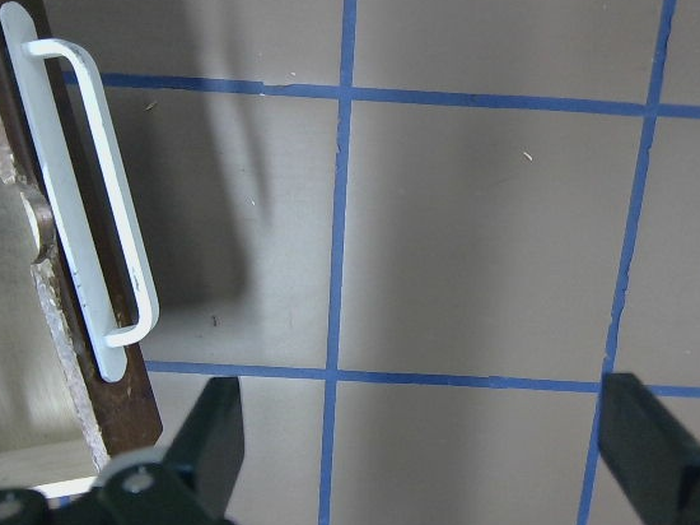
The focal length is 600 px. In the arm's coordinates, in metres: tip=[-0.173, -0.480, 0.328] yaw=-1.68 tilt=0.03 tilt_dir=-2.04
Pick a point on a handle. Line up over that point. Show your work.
Handle: pixel (28, 51)
Spot straight below the gripper: (390, 205)
Offset right in the picture ~ -0.185 m
Offset up in the picture ~ 0.107 m
Picture right, in the arm's axes = (cos(yaw), sin(yaw)) = (cos(-1.68), sin(-1.68)) = (-0.109, -0.994)
Picture up, in the arm's axes = (-sin(yaw), cos(yaw)) = (0.994, -0.109)
Move = offset right * picture right + offset up * picture up = -0.185 * (-0.109, -0.994) + 0.107 * (0.994, -0.109) = (0.127, 0.172) m
New position = tip + move = (-0.173, -0.480) + (0.127, 0.172) = (-0.046, -0.308) m
Distance to move = sqrt(0.127**2 + 0.172**2) = 0.214 m
Lined up to begin with (within 0.02 m)? 0.214 >= 0.02, so no
